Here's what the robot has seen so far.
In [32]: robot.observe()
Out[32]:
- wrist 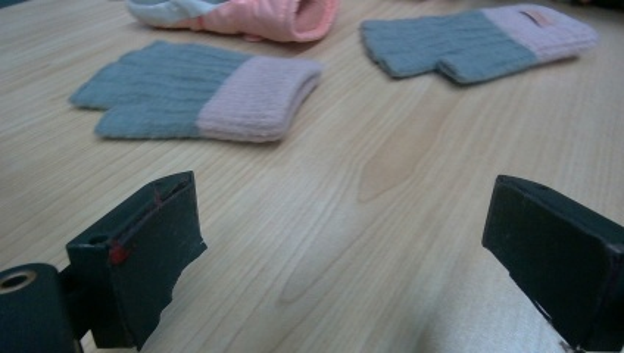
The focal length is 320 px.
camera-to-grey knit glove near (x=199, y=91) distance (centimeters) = 20.3
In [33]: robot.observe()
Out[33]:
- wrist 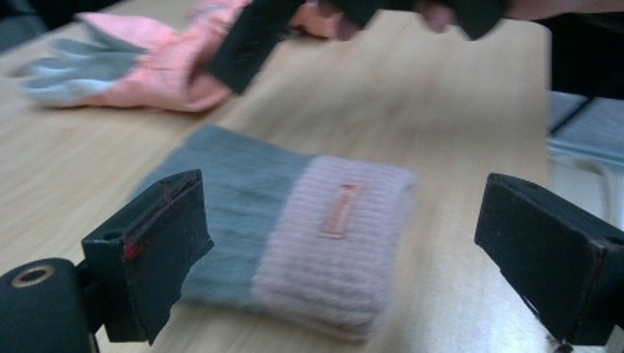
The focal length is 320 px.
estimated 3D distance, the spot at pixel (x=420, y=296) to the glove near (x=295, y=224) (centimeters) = 6.7
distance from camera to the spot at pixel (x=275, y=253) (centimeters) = 14.8
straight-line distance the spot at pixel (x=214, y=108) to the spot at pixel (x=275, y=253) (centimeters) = 16.8
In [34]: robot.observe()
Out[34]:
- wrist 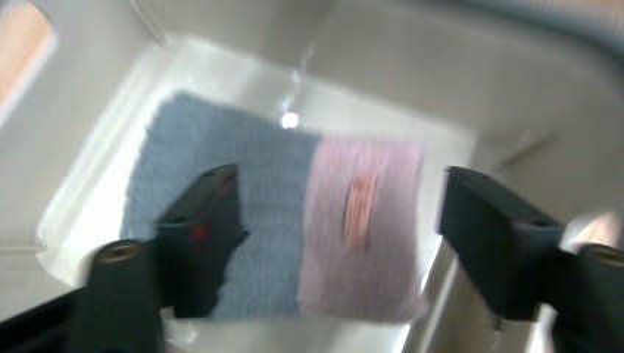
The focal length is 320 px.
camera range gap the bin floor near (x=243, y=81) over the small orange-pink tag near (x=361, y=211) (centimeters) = 7.3
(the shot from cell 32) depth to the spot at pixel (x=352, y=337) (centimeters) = 11.1
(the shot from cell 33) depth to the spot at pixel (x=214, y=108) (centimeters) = 27.0
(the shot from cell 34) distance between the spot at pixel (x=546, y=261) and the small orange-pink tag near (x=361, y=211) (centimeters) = 7.3
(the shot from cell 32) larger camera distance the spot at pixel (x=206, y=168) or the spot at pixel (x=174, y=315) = spot at pixel (x=206, y=168)
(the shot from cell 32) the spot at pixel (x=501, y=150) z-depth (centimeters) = 17.3
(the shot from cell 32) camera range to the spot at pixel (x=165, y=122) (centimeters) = 18.6
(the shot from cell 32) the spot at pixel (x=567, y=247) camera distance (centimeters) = 6.4
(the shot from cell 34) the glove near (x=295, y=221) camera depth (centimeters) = 15.0
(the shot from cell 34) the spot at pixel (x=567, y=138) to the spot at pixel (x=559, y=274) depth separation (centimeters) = 6.9
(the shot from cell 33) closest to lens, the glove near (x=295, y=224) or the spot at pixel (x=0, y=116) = glove near (x=295, y=224)
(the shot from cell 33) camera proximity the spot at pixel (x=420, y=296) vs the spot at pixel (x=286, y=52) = spot at pixel (x=420, y=296)
